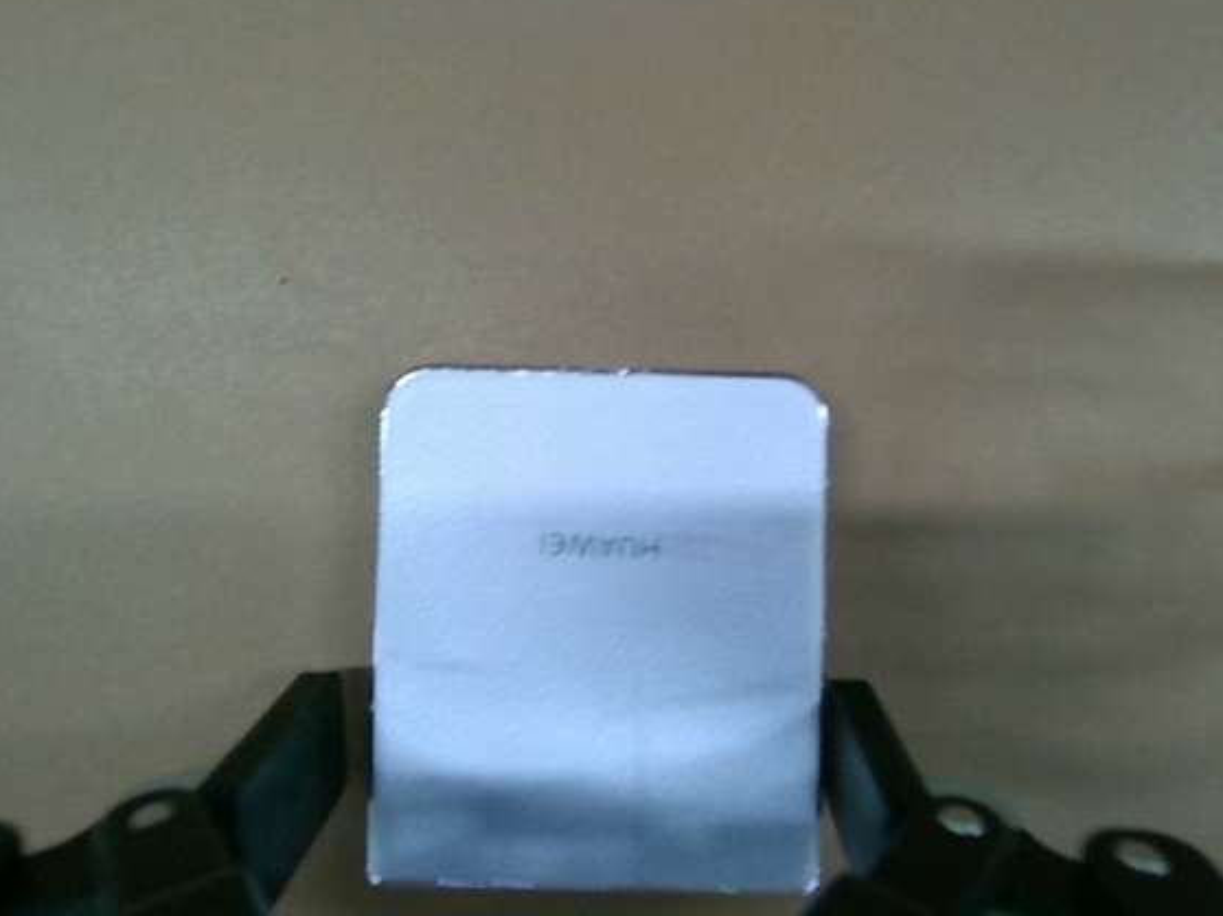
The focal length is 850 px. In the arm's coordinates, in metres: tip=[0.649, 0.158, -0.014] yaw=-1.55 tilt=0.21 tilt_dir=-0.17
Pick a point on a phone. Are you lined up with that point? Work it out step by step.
Phone: pixel (597, 632)
Where the gripper would land: (594, 702)
Error right in the picture ≈ 0.001 m
Error up in the picture ≈ 0.018 m
Picture right, in the arm's axes = (cos(yaw), sin(yaw)) = (cos(-1.55), sin(-1.55)) = (0.021, -1.000)
Picture up, in the arm's axes = (-sin(yaw), cos(yaw)) = (1.000, 0.021)
Move = error right * picture right + error up * picture up = 0.001 * (0.021, -1.000) + 0.018 * (1.000, 0.021) = (0.018, -0.001) m
Target = tip + move = (0.649, 0.158) + (0.018, -0.001) = (0.667, 0.157) m
Distance to move = sqrt(0.018^2 + (-0.001)^2) = 0.018 m
Lined up (within 0.02 m)? 0.018 < 0.02, so yes
